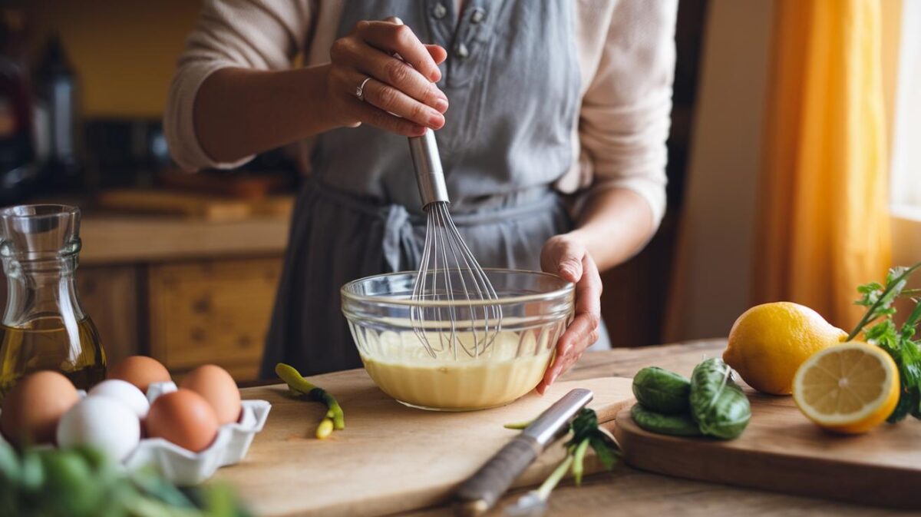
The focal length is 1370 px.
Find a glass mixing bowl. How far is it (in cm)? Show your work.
Position in the image: (466, 356)
Edges: (355, 343), (562, 332)
Size in pixels = √((562 - 355)² + (343 - 332)²) = 207 px
Real size ≈ 17.5 cm
Distance from the camera = focal length × real size / size in pixels = 1370 × 17.5 / 207 = 115.8 cm
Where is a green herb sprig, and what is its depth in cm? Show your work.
Position in the image: (579, 451)
Edges: (533, 492), (604, 429)
Size in pixels = √((604 - 533)² + (492 - 429)²) = 95 px
Real size ≈ 7.5 cm
Distance from the camera = focal length × real size / size in pixels = 1370 × 7.5 / 95 = 108.2 cm
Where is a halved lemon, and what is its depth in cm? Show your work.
Position in the image: (847, 387)
Edges: (793, 393), (898, 382)
Size in pixels = √((898 - 793)² + (393 - 382)²) = 106 px
Real size ≈ 8.3 cm
Distance from the camera = focal length × real size / size in pixels = 1370 × 8.3 / 106 = 107.3 cm
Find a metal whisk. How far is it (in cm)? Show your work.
Position in the image: (447, 271)
Edges: (422, 137), (464, 352)
Size in pixels = √((464 - 422)² + (352 - 137)²) = 219 px
Real size ≈ 19.1 cm
Distance from the camera = focal length × real size / size in pixels = 1370 × 19.1 / 219 = 119.5 cm
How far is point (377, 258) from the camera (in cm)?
146.6
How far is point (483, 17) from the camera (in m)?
1.409
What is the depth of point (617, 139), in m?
1.545
